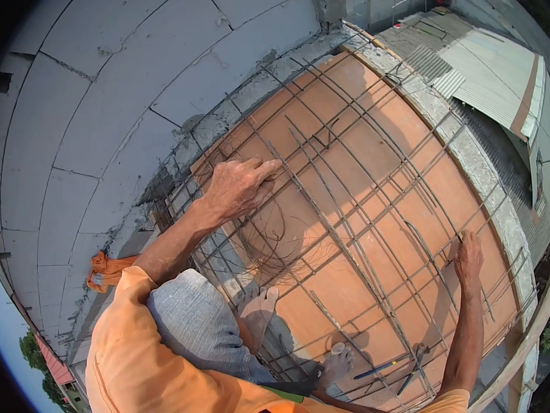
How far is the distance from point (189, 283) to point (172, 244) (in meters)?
0.087

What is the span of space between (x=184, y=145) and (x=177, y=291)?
588mm

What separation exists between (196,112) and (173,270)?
521 millimetres

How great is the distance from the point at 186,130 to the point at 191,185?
0.651 ft

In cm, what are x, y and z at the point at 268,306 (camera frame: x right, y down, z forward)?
(-2.1, 26.3, 51.0)

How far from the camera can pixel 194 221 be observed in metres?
0.291

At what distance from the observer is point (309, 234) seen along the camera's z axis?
51.7cm

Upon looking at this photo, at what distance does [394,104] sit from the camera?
471 mm

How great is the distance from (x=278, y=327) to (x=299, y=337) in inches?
2.60

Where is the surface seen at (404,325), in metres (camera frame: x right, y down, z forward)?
(0.332, 0.315, 0.410)

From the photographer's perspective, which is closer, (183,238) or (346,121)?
(183,238)

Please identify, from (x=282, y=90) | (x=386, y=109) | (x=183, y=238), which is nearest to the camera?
(x=183, y=238)

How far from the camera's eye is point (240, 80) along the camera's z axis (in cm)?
59.6

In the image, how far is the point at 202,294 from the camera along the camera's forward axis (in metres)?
0.217

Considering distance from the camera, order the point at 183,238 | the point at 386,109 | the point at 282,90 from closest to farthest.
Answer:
the point at 183,238 < the point at 386,109 < the point at 282,90

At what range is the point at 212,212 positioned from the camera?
292 millimetres

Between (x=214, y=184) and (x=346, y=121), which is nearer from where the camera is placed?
(x=214, y=184)

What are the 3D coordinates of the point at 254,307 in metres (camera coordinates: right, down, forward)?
(-0.057, 0.266, 0.512)

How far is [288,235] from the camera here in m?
0.530

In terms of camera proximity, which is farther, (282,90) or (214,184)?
(282,90)

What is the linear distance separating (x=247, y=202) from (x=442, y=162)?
513 millimetres

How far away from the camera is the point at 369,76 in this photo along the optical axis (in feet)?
1.616

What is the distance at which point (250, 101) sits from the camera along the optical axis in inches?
24.22
